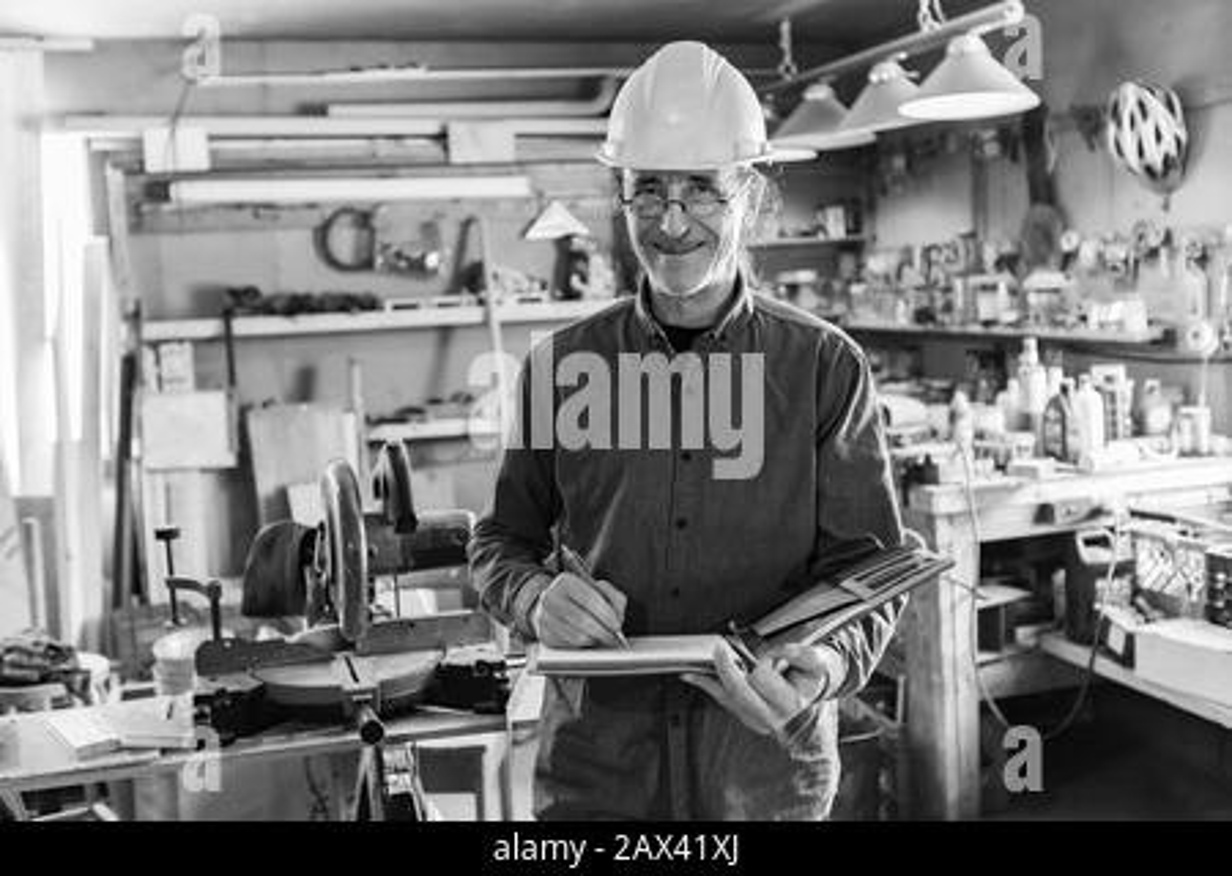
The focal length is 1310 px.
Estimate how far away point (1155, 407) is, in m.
3.166
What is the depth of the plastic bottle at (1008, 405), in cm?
323.8
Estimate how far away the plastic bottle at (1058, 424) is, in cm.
304.3
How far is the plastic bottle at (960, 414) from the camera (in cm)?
307.0
